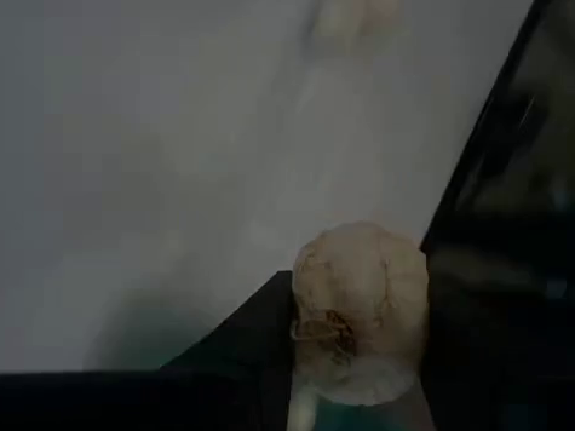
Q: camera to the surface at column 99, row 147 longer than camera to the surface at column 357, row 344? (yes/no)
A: Yes.
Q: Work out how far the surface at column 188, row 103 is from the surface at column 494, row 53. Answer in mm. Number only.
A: 299
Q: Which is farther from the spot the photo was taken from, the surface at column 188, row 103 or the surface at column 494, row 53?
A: surface at column 494, row 53
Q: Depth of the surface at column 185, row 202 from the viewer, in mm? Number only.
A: 278
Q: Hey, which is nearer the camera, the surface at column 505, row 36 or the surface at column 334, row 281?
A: surface at column 334, row 281
